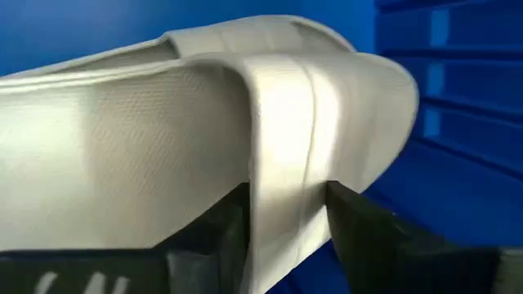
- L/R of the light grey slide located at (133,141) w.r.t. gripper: left
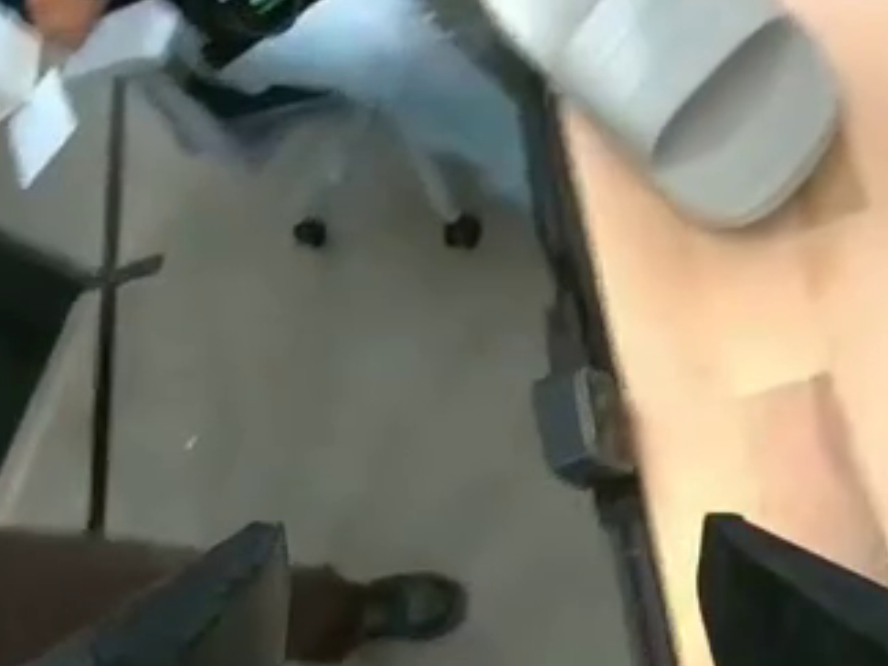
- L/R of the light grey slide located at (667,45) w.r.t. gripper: right
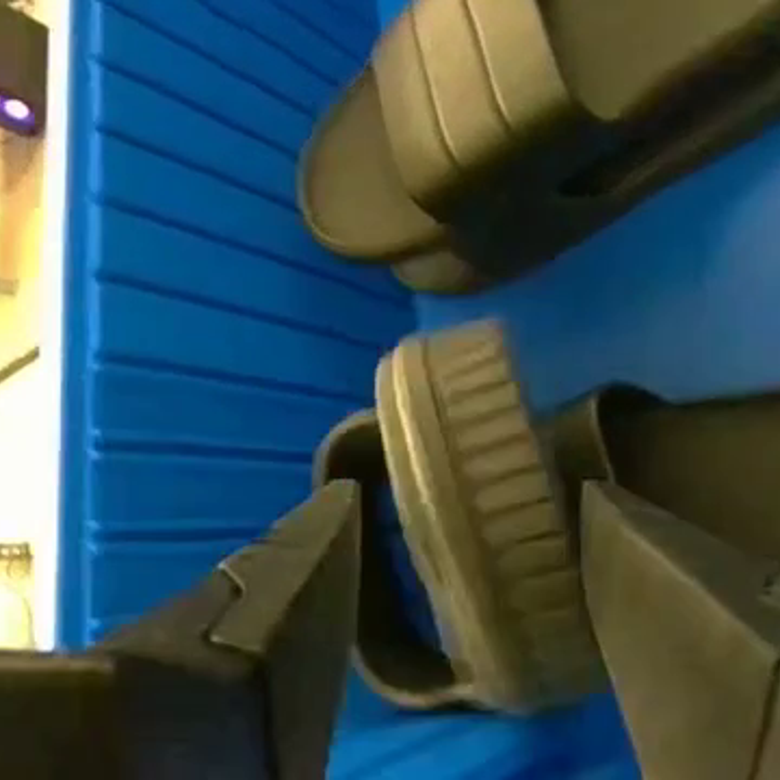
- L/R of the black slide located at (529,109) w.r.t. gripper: right
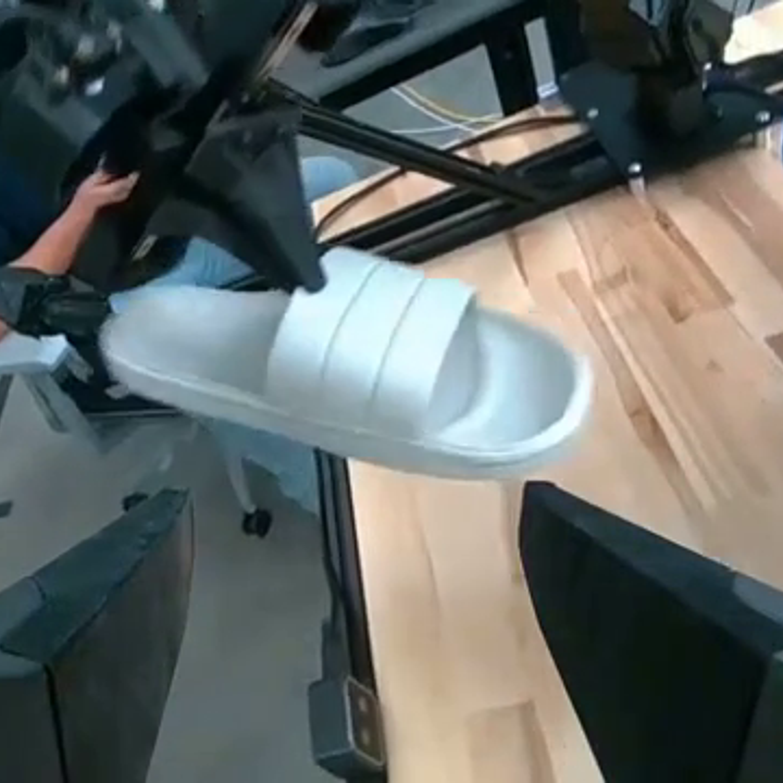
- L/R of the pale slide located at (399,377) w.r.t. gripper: right
